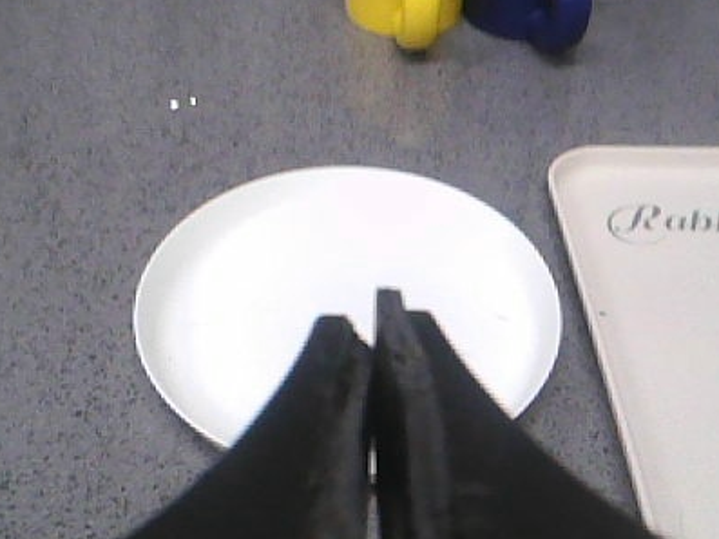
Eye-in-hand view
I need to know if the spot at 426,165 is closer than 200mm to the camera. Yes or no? No.
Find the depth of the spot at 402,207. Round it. It's about 46cm away.
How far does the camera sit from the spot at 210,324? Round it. Approximately 41cm.
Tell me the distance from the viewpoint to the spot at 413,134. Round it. The camera is 53cm from the spot at 413,134.
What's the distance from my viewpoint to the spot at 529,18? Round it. That's 59cm.
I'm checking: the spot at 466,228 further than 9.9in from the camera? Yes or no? Yes.
